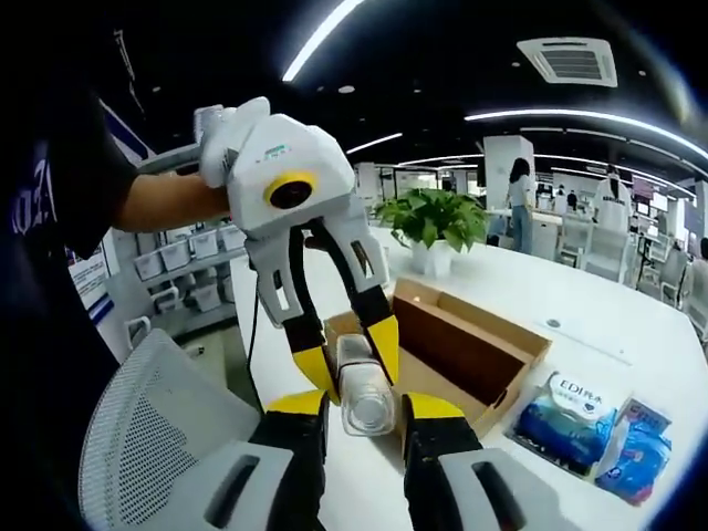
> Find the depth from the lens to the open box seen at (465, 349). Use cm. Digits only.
32.3
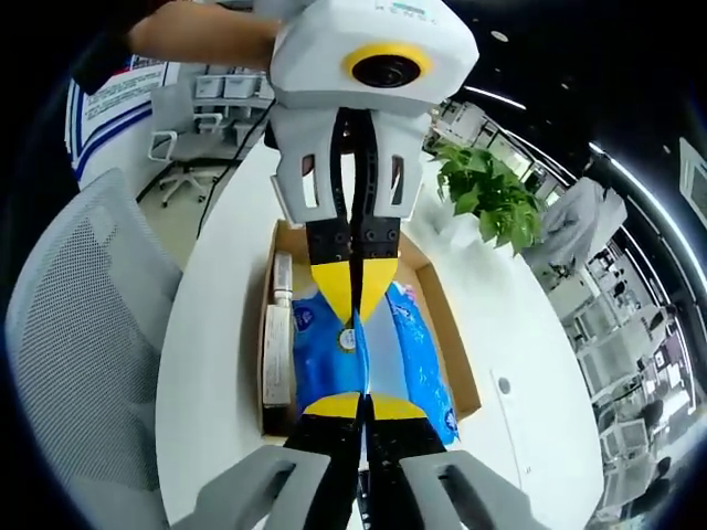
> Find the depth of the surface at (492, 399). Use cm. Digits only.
36.4
